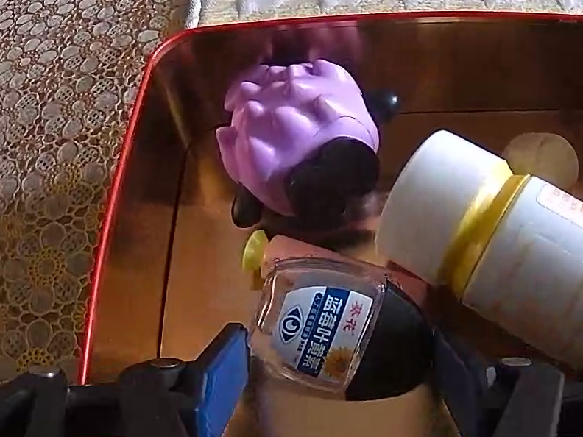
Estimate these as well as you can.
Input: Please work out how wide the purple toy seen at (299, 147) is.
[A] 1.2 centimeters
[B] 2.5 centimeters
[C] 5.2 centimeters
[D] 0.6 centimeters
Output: [C] 5.2 centimeters
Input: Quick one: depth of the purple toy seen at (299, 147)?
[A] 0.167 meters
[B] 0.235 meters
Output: [A] 0.167 meters
